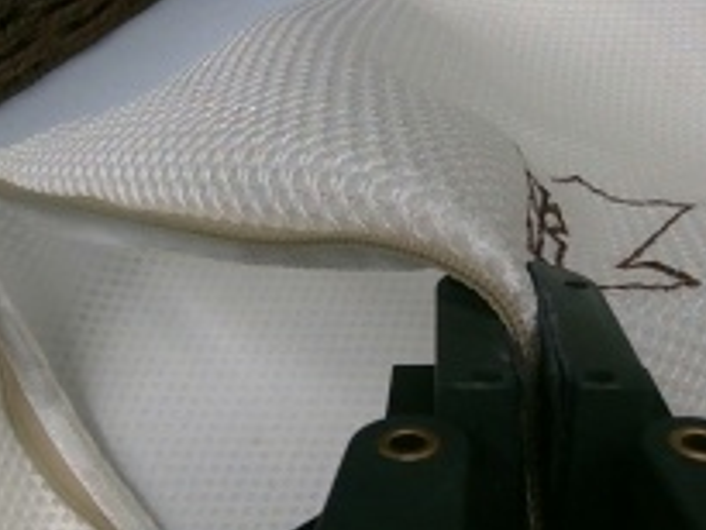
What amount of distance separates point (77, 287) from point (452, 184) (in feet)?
0.47

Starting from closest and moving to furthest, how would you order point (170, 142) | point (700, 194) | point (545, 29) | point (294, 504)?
point (170, 142) → point (294, 504) → point (700, 194) → point (545, 29)

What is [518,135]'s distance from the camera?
243 millimetres

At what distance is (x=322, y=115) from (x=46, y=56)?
17.3cm

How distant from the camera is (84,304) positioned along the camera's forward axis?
224 mm

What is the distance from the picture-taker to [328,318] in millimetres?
220

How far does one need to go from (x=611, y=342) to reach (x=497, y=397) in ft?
0.05

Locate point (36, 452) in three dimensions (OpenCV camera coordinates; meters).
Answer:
(-0.080, 0.048, 0.200)

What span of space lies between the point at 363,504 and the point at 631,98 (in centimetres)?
22.4

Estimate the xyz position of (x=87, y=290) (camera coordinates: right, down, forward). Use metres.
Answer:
(-0.075, 0.008, 0.225)

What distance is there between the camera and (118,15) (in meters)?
0.28

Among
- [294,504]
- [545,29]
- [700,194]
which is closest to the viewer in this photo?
[294,504]

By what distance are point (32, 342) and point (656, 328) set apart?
0.549 feet

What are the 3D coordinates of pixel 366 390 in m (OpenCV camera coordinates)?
(0.004, 0.035, 0.210)

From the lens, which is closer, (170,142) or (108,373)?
(170,142)

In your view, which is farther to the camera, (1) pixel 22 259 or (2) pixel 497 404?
(1) pixel 22 259

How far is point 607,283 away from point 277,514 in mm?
112

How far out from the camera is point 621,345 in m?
0.08

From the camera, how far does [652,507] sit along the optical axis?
66mm

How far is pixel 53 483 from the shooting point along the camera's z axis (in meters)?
0.20

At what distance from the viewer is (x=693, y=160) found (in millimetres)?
238

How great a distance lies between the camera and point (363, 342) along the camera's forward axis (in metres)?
0.22

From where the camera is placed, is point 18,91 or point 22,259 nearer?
point 22,259
